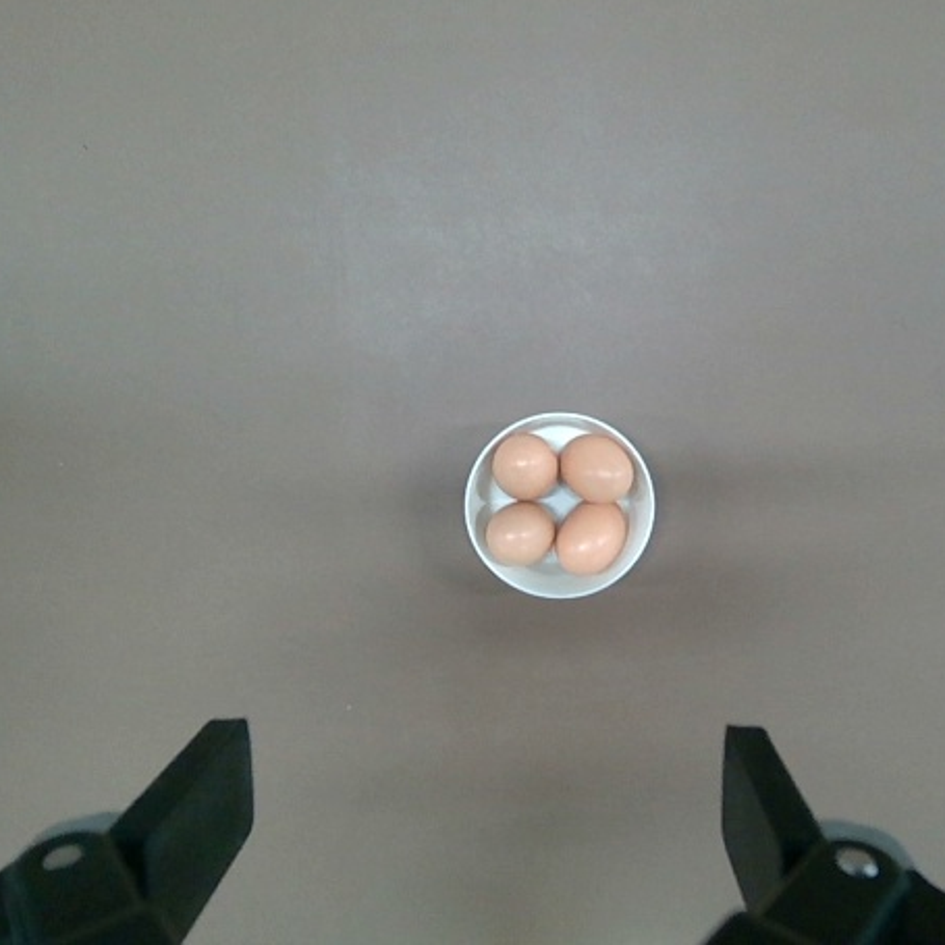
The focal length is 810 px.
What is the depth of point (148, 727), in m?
0.58
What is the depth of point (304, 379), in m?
0.54
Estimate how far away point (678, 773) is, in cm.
58.1
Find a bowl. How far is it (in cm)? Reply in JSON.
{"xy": [545, 580], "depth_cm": 52.2}
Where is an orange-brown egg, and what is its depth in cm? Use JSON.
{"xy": [522, 530], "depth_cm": 50.8}
